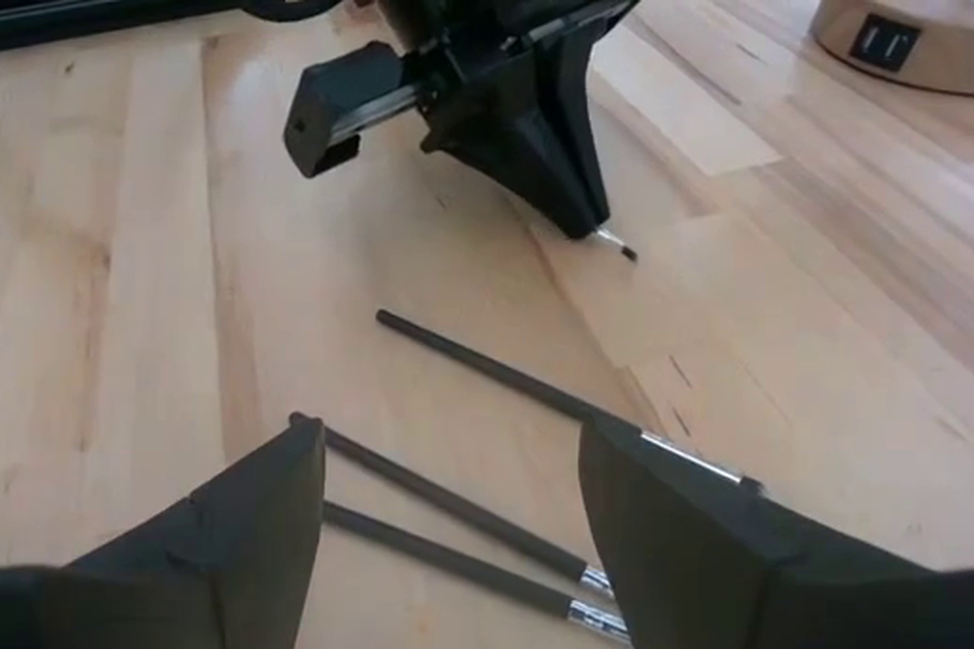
The correct sideways move for the gripper to avoid the silver ferrule at (590, 618) is to the left.
Increasing the gripper's distance from the dark stick at (565, 563) requires a lateral move to the left.
